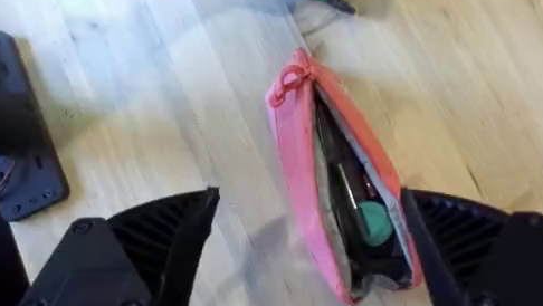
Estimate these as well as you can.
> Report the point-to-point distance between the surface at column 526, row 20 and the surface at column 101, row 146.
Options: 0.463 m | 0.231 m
0.463 m
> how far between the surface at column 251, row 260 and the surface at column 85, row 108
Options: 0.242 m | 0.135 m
0.242 m
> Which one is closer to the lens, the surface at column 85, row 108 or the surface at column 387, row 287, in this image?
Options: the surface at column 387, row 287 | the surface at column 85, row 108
the surface at column 387, row 287
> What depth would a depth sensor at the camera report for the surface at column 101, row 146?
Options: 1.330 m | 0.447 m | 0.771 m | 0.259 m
0.447 m
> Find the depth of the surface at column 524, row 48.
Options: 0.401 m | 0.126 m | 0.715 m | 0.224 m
0.401 m
